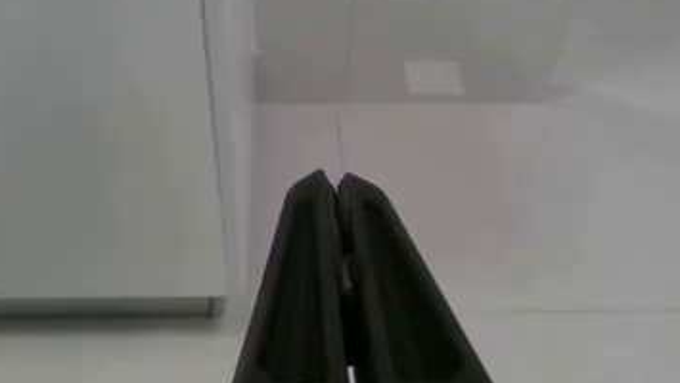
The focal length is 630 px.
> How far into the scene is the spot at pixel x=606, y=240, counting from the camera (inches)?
38.5 inches
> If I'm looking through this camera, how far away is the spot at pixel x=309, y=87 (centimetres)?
122.9 centimetres
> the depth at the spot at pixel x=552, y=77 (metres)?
1.268 metres
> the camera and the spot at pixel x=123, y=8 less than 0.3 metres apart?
No
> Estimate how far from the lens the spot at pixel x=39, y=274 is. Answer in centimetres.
71.6 centimetres
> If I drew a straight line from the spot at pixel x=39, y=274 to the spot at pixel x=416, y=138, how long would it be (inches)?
26.5 inches
